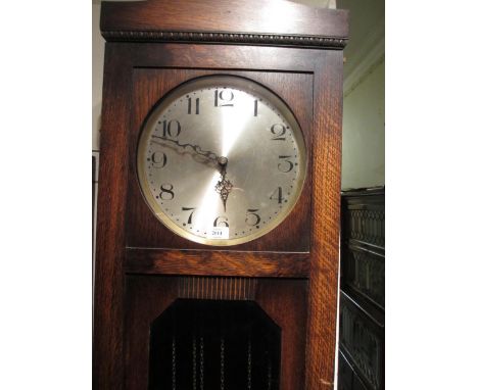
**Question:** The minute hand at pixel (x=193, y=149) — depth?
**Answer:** 956 mm

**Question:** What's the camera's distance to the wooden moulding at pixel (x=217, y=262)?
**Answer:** 936 mm

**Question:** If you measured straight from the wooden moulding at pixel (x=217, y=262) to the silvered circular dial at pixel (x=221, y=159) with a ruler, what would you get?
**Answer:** 158 mm

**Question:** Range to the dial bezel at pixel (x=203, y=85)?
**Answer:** 961 mm

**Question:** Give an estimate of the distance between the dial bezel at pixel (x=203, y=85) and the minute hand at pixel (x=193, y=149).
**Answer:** 102 mm

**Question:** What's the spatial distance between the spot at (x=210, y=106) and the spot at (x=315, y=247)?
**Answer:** 270 mm

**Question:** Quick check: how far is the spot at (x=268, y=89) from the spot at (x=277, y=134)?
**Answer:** 71 mm

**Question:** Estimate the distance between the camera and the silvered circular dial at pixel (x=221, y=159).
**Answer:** 950 mm

